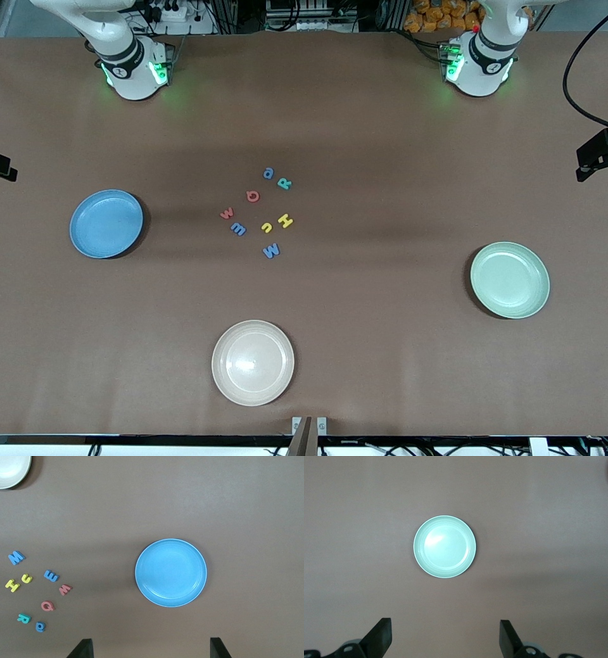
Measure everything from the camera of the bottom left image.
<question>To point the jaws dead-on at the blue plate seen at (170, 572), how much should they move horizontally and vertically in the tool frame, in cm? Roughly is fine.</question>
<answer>Right 3 cm and up 0 cm.</answer>
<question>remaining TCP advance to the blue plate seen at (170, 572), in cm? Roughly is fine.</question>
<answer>40 cm.</answer>
